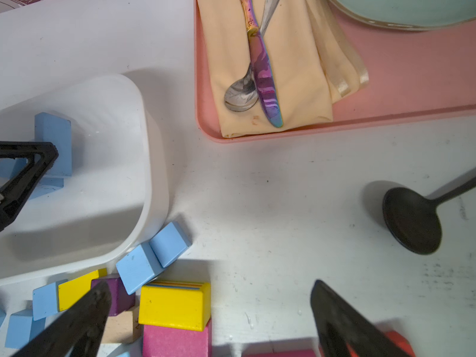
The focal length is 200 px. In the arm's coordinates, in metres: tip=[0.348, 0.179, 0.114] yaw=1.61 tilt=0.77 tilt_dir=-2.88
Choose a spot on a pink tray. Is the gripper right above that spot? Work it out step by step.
Pink tray: at (433, 73)
Where the gripper would land: (234, 265)
Gap right in the picture ~ 0.195 m
Gap up in the picture ~ 0.164 m
Picture right, in the arm's axes = (cos(yaw), sin(yaw)) = (cos(1.61), sin(1.61)) = (-0.039, 0.999)
Picture up, in the arm's axes = (-sin(yaw), cos(yaw)) = (-0.999, -0.039)
Move = gap right * picture right + gap up * picture up = 0.195 * (-0.039, 0.999) + 0.164 * (-0.999, -0.039) = (-0.171, 0.188) m
Goal = tip + move = (0.348, 0.179) + (-0.171, 0.188) = (0.177, 0.367) m
Length of the move = sqrt((-0.171)**2 + 0.188**2) = 0.254 m
Lined up (within 0.02 m)? 0.254 >= 0.02, so no
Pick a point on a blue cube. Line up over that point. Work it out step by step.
Blue cube: at (169, 243)
Where the gripper would land: (234, 265)
Gap right in the picture ~ -0.060 m
Gap up in the picture ~ 0.018 m
Picture right, in the arm's axes = (cos(yaw), sin(yaw)) = (cos(1.61), sin(1.61)) = (-0.039, 0.999)
Picture up, in the arm's axes = (-sin(yaw), cos(yaw)) = (-0.999, -0.039)
Move = gap right * picture right + gap up * picture up = -0.060 * (-0.039, 0.999) + 0.018 * (-0.999, -0.039) = (-0.016, -0.061) m
Goal = tip + move = (0.348, 0.179) + (-0.016, -0.061) = (0.332, 0.118) m
Length of the move = sqrt((-0.016)**2 + (-0.061)**2) = 0.063 m
Lined up already (within 0.02 m)? 0.063 >= 0.02, so no
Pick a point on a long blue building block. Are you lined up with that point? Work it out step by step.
Long blue building block: at (44, 295)
Where the gripper would land: (234, 265)
Gap right in the picture ~ -0.199 m
Gap up in the picture ~ -0.032 m
Picture right, in the arm's axes = (cos(yaw), sin(yaw)) = (cos(1.61), sin(1.61)) = (-0.039, 0.999)
Picture up, in the arm's axes = (-sin(yaw), cos(yaw)) = (-0.999, -0.039)
Move = gap right * picture right + gap up * picture up = -0.199 * (-0.039, 0.999) + (-0.032) * (-0.999, -0.039) = (0.040, -0.198) m
Goal = tip + move = (0.348, 0.179) + (0.040, -0.198) = (0.388, -0.019) m
Length of the move = sqrt(0.040**2 + (-0.198)**2) = 0.202 m
Lined up (within 0.02 m)? 0.202 >= 0.02, so no
